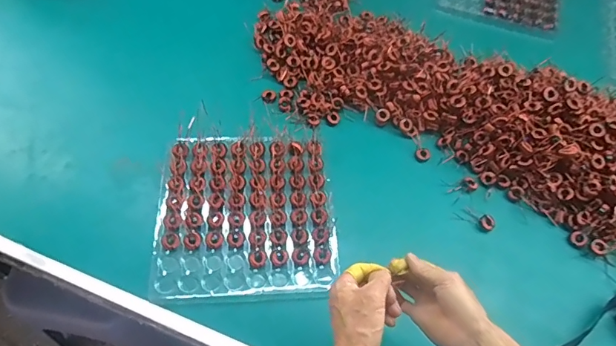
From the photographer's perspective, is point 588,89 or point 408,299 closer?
point 408,299

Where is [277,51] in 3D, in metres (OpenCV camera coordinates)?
(-0.062, -0.245, 0.878)

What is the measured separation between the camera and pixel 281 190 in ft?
2.43

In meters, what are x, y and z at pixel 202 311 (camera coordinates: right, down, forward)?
(-0.153, 0.202, 0.637)

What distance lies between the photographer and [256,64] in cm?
88.3

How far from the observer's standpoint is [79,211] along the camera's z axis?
0.73 metres

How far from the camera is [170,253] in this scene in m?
0.68

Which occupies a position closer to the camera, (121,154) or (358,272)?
(358,272)

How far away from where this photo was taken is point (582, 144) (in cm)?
74.7

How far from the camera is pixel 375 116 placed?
831 mm

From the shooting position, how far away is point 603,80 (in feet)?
3.02

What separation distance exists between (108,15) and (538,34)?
95.9 cm

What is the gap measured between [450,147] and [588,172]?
0.737 ft

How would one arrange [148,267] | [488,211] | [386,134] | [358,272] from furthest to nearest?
[386,134] > [488,211] > [148,267] > [358,272]

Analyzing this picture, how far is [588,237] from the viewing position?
0.72 m

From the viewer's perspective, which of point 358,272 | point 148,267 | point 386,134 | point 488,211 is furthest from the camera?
point 386,134

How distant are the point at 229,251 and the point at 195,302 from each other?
0.299 ft

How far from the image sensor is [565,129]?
0.75 metres

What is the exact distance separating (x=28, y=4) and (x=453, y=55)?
3.033ft

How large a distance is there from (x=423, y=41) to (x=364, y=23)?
0.14m

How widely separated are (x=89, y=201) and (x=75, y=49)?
366mm

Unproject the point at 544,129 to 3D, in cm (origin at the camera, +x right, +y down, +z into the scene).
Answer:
(40.7, -7.5, 74.5)

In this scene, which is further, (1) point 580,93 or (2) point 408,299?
(1) point 580,93
